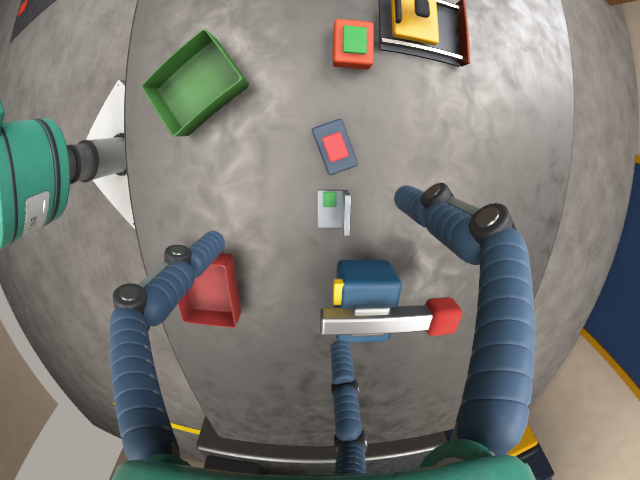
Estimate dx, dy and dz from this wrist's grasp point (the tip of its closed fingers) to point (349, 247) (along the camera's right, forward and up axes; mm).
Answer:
(53, 286, 6)

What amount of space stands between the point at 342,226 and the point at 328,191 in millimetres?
61

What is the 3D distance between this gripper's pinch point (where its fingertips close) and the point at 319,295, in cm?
33.5

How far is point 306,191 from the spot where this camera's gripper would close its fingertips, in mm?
268

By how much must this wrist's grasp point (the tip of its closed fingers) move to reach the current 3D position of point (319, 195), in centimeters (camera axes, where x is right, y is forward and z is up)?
(-0.1, 24.5, 9.2)

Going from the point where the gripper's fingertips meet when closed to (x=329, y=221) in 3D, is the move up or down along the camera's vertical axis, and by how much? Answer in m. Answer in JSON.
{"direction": "up", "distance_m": 0.051}

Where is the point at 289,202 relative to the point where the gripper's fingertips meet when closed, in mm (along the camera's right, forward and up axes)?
(-51, 254, 82)

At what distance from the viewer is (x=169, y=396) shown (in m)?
1.994

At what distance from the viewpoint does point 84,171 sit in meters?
0.603

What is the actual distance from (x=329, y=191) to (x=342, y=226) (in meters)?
0.060

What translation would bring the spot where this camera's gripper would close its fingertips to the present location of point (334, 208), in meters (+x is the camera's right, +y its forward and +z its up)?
(0.024, 0.253, 0.072)

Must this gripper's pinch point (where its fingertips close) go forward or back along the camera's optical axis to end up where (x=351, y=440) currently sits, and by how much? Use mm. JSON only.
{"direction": "back", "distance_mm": 52}

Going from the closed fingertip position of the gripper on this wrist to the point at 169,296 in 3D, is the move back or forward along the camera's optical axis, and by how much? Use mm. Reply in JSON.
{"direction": "back", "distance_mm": 74}

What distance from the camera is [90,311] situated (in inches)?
62.72

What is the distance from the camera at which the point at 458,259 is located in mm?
467

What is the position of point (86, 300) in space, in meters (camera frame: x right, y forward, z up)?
(-2.077, 1.548, -0.538)

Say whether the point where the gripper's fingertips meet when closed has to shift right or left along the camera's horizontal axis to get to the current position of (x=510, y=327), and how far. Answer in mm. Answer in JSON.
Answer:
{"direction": "right", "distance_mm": 41}

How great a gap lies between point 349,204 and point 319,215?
0.066 m

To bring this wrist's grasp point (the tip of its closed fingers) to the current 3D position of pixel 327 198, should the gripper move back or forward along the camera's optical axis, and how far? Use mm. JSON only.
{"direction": "forward", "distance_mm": 243}

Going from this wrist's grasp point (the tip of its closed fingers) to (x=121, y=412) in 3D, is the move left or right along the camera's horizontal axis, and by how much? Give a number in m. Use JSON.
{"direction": "left", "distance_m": 0.052}
